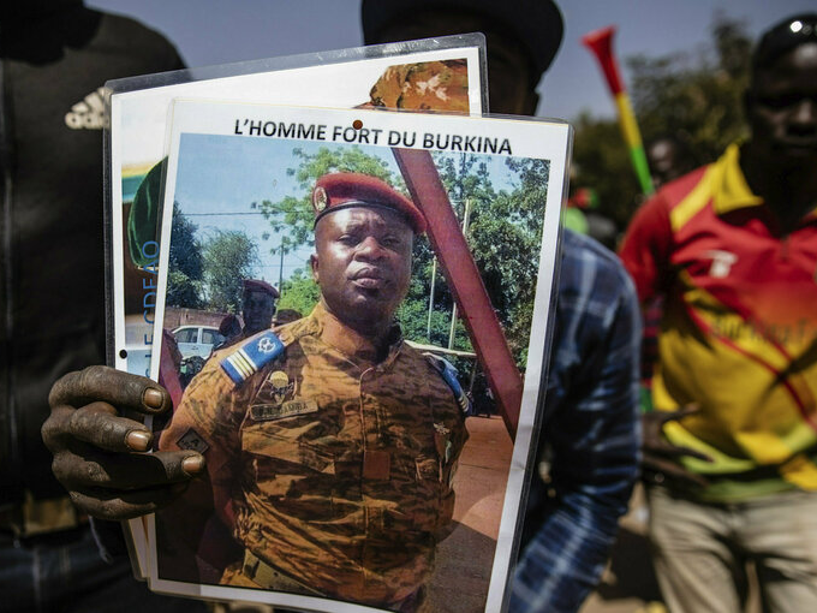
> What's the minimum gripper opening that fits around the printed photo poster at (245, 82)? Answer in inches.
approx. 7.0in
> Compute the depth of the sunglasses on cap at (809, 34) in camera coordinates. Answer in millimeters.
approx. 1206mm
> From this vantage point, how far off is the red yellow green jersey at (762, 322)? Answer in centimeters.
approx. 120.0cm
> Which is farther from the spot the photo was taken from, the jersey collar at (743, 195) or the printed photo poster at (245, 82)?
the jersey collar
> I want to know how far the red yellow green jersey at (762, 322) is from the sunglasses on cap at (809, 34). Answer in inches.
approx. 15.9in
